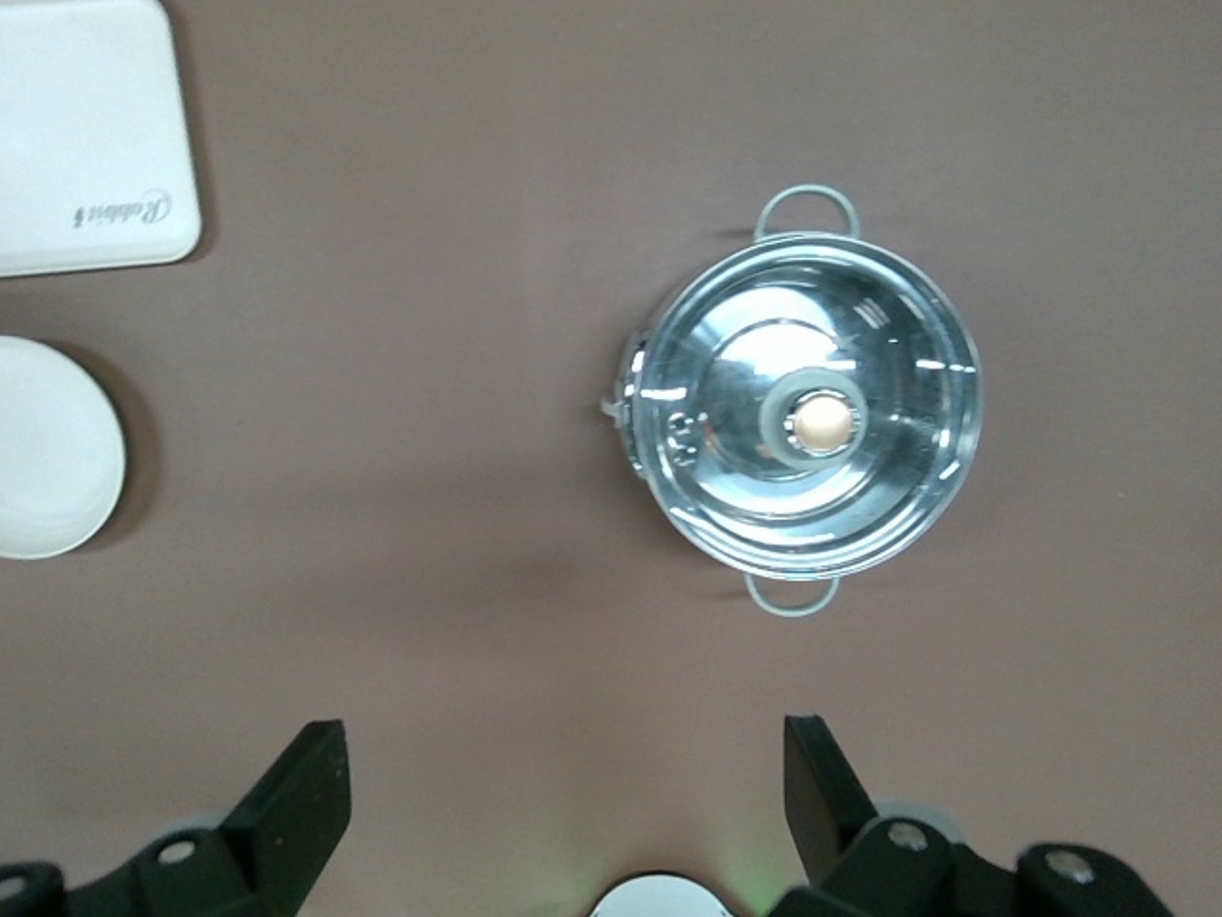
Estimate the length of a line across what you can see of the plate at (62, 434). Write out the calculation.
True span: about 17.5 cm
Edges: (63, 354), (63, 553)
Span in the image = 553 - 354 = 199 px
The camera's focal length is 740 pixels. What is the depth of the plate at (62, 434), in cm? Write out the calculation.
Distance = focal length * true span / span in the image = 740 * 17.5 / 199 = 65.1 cm
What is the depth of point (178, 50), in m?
0.612
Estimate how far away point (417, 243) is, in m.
0.631
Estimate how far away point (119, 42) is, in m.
0.608
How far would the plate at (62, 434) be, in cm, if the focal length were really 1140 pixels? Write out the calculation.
Distance = focal length * true span / span in the image = 1140 * 17.5 / 199 = 100.3 cm
